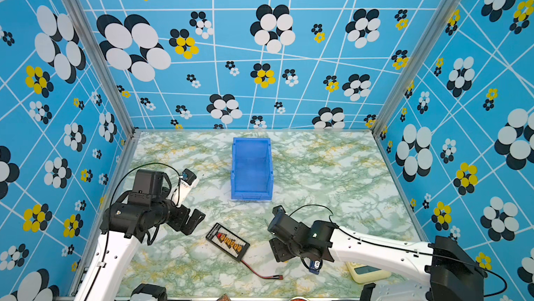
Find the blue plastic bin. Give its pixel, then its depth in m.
(252, 166), 1.095 m
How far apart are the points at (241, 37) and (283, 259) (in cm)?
75.6
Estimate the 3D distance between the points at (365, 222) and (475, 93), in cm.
51.5
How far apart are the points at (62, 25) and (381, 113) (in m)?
1.272
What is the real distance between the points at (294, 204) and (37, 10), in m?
1.001
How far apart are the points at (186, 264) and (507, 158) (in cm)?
94.9
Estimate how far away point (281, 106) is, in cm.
117.0
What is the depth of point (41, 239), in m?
0.724
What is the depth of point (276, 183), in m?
1.041
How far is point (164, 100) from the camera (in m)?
1.142
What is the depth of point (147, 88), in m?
1.089
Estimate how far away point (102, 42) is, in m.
0.932
